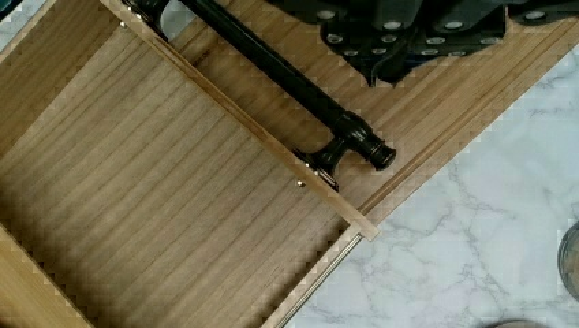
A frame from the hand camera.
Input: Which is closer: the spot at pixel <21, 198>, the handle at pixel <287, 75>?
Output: The handle at pixel <287, 75>.
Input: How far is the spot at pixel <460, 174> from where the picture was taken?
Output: Approximately 42.0 cm.
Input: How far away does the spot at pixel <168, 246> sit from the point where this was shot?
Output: Approximately 43.4 cm.
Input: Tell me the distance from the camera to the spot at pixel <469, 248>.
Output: Approximately 41.1 cm.
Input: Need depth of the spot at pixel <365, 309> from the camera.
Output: Approximately 41.8 cm.
